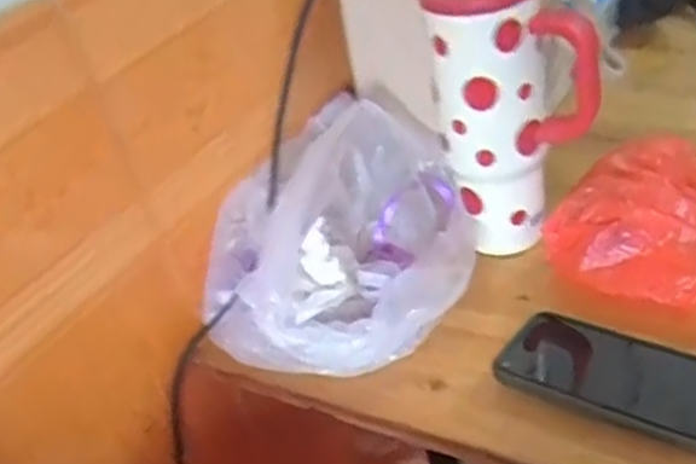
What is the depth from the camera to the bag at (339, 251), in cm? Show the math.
Opposite edges: (344, 91), (342, 377)
True span across the view: about 22.4 cm
Span in the image = sqrt((344 - 342)^2 + (377 - 91)^2) = 286 px
Focal length: about 830 px
Distance = focal length * true span / span in the image = 830 * 22.4 / 286 = 65.0 cm
